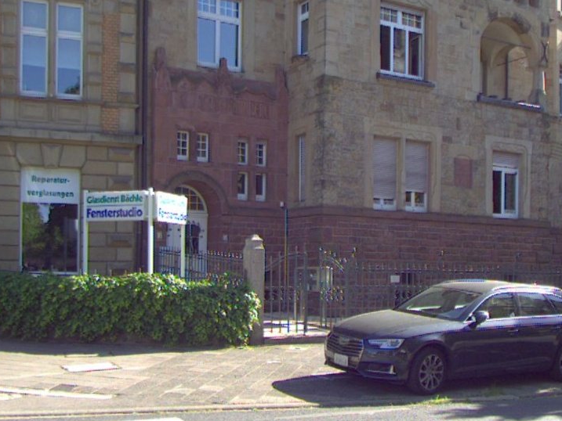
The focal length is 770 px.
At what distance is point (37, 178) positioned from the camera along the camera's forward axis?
1879 centimetres

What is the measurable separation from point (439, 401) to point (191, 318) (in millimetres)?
5751

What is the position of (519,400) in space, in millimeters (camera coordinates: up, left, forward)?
(-2249, -2926, 9380)

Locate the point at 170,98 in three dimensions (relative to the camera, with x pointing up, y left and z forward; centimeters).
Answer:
(271, 282, 1987)

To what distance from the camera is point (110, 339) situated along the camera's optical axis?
12768mm

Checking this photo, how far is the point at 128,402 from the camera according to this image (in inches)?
335

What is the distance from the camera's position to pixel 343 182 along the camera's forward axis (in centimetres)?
2031

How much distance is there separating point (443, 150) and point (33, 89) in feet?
36.9

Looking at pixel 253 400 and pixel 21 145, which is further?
pixel 21 145

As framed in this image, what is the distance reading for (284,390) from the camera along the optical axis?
9581 mm

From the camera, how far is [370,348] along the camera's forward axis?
1042 centimetres

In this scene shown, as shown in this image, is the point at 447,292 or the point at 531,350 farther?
the point at 447,292

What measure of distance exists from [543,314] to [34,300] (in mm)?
8639

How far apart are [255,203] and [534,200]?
30.1 ft

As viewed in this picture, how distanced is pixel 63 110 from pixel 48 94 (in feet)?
1.65

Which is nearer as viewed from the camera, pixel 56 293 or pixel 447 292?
pixel 447 292

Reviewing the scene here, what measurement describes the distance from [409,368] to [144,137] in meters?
11.4

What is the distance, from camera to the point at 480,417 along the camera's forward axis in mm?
8091

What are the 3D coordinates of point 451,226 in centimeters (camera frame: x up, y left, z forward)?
(-47, -490, 2227)

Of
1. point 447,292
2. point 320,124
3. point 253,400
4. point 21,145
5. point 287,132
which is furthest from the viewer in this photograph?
point 287,132

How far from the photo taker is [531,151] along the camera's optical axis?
24.2m

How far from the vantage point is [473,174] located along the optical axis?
75.0ft

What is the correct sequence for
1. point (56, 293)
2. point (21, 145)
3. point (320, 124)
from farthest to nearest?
point (320, 124) > point (21, 145) > point (56, 293)
